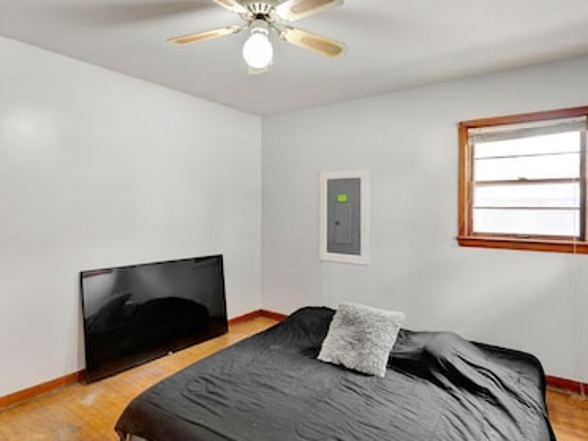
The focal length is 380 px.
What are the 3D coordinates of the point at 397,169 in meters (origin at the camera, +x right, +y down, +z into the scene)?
(0.99, -0.48, 3.70)

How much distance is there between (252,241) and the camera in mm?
4616

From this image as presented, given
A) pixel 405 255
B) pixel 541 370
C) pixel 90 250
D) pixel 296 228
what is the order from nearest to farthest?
pixel 541 370
pixel 90 250
pixel 405 255
pixel 296 228

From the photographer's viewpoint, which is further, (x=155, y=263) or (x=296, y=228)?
(x=296, y=228)

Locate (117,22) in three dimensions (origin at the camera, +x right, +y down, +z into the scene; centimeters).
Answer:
(-108, -121, 235)

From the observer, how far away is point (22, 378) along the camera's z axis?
2.66 meters

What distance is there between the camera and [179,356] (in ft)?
11.4

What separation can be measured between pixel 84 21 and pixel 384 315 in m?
2.72

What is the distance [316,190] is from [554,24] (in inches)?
96.5

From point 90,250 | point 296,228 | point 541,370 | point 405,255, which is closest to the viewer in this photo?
point 541,370

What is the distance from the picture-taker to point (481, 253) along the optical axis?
3248 mm

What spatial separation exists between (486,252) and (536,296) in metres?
0.49

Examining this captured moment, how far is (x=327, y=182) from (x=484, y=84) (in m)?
1.69

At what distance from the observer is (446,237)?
11.2 feet

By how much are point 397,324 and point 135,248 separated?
2310 mm

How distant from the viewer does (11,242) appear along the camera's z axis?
2611 millimetres

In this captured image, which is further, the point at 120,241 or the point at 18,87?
the point at 120,241

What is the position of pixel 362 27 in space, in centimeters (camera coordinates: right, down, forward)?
(43, -120, 242)

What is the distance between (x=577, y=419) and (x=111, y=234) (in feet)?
12.1

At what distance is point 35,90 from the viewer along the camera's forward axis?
273 centimetres

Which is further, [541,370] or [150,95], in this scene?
[150,95]

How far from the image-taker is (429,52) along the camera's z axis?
9.23ft

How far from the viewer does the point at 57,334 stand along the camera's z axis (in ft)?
9.39
